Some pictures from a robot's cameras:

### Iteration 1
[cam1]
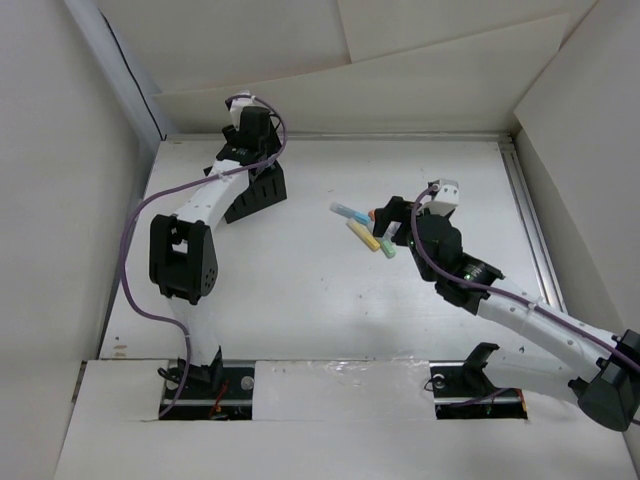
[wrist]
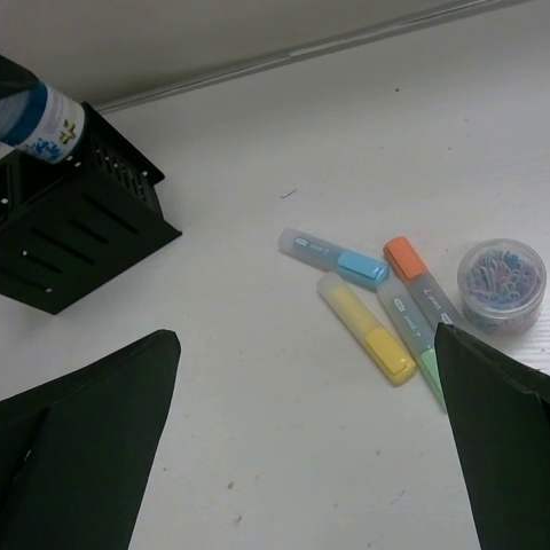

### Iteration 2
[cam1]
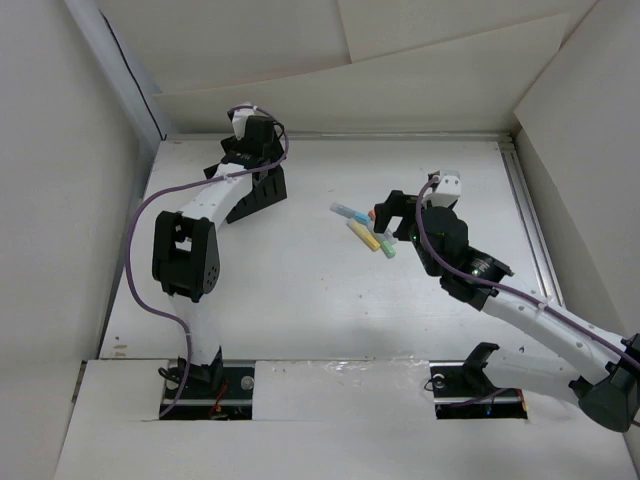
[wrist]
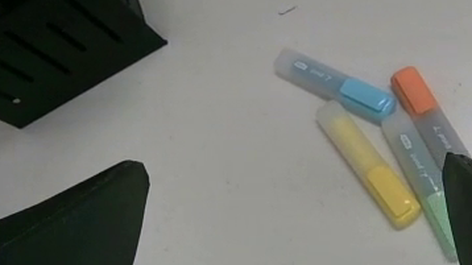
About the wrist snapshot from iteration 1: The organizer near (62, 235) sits 44.9 centimeters from the camera.
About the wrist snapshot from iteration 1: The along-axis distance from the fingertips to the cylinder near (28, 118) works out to 25.2 centimeters.
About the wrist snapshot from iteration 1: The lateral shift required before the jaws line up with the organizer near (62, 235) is 25.3 centimeters left.
